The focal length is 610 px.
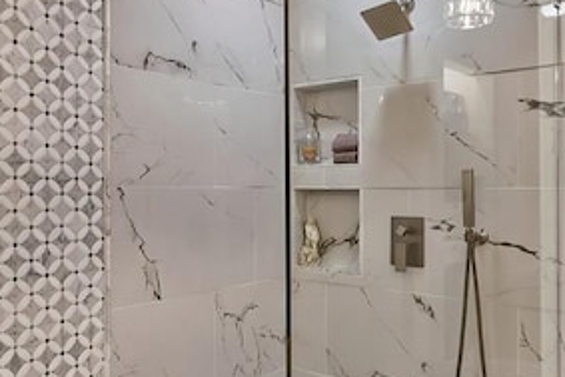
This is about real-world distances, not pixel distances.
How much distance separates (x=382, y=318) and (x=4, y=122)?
120 cm

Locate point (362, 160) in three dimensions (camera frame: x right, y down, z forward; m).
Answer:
(0.24, -0.08, 1.80)

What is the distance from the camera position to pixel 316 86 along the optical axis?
1.60 m

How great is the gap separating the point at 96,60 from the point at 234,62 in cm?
65

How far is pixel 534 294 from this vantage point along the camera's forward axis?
6.54ft

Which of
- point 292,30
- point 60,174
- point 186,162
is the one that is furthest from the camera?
point 186,162

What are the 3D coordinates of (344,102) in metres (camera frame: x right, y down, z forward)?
(0.17, -0.24, 1.71)

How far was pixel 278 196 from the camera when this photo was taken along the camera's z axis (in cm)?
254

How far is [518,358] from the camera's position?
1.98 m

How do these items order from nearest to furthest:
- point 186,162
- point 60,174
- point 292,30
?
point 292,30 < point 60,174 < point 186,162

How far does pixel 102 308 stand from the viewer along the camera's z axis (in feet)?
6.24

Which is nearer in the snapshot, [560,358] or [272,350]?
[560,358]

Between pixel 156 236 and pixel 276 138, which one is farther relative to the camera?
pixel 276 138

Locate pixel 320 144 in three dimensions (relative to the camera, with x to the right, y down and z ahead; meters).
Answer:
(0.10, -0.12, 1.67)

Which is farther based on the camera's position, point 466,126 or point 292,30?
point 466,126

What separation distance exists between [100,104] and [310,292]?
35.4 inches

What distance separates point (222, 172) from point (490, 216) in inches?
38.7

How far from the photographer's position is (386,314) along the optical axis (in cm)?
180

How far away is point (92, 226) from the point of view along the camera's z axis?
73.7 inches

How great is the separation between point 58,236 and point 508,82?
148 cm

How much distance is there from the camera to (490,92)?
195 cm

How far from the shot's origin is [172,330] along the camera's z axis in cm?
213

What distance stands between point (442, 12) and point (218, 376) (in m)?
1.52
